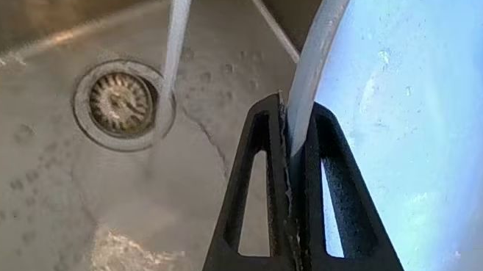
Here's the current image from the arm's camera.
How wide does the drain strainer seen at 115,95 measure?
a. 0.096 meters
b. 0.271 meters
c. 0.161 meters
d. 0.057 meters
a. 0.096 meters
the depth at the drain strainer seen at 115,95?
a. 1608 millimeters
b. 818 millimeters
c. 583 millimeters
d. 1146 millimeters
c. 583 millimeters
